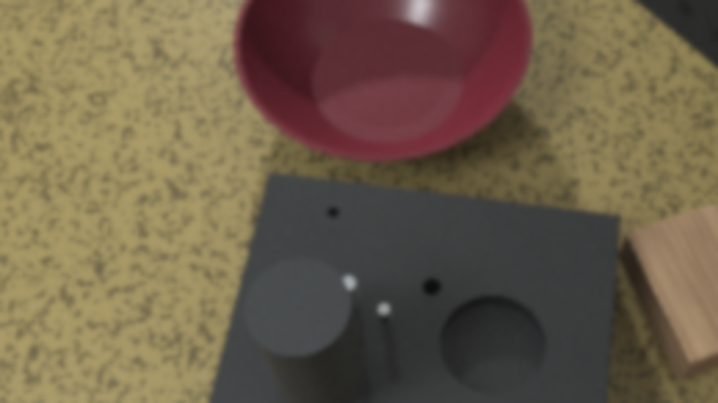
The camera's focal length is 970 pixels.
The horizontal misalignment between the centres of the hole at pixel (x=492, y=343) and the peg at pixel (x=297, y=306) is 2.6 inches.
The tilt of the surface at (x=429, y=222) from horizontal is 0 degrees.
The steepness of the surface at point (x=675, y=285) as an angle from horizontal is 1 degree.
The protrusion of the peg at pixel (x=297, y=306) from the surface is 2.5 inches.
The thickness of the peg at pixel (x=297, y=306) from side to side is 1.3 inches.
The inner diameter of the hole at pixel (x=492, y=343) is 1.6 inches.
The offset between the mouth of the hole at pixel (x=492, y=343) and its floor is 0.4 inches.
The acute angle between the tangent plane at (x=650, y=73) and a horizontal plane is 0 degrees.
